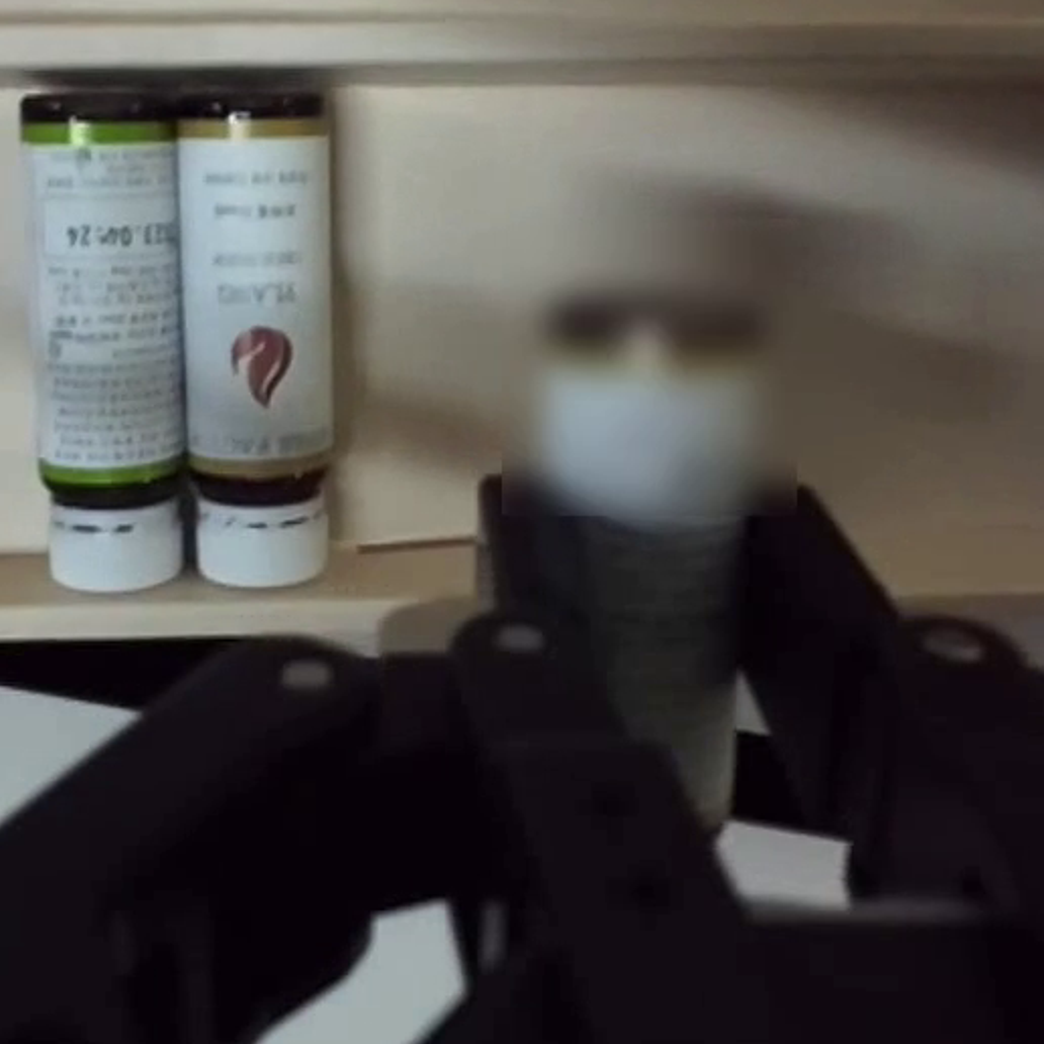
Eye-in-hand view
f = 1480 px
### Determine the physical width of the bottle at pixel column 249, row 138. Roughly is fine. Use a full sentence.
Side to side, the width of the bottle at pixel column 249, row 138 is about 1 in.

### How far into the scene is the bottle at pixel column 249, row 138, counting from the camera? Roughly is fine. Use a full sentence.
Along the camera's viewing axis, the bottle at pixel column 249, row 138 is 9 in out.

